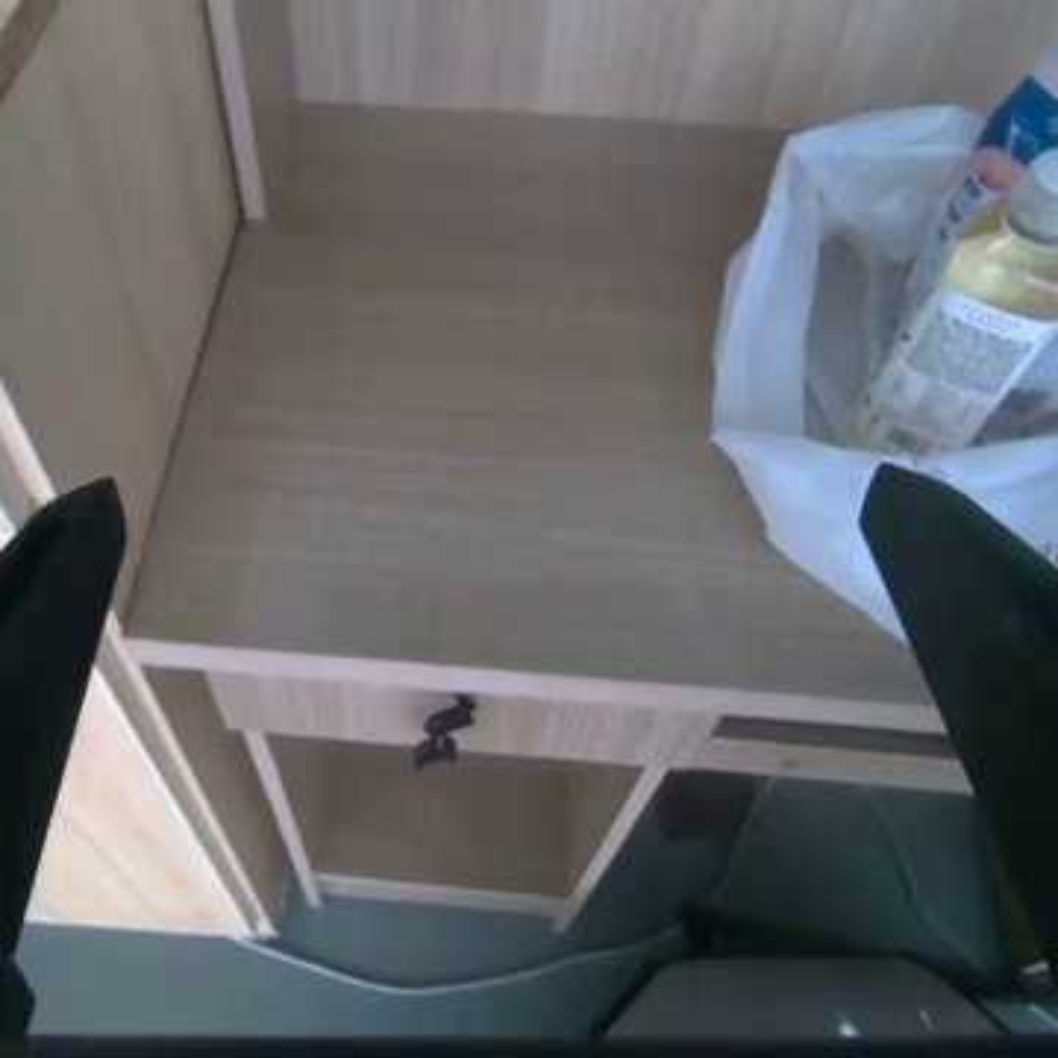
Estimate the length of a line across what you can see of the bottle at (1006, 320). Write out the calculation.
Actual size ≈ 5.7 cm
Opposite edges: (944, 274), (1041, 347)
Size in the image = √((1041 − 944)² + (347 − 274)²) = 121 px
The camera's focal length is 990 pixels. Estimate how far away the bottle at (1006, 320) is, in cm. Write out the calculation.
Depth = focal length × actual size / size in the image = 990 × 5.7 / 121 = 46.6 cm
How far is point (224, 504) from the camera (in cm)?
54.1
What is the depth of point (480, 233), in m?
0.674
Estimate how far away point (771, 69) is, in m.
0.699
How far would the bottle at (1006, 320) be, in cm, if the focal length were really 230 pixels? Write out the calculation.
Depth = focal length × actual size / size in the image = 230 × 5.7 / 121 = 10.8 cm
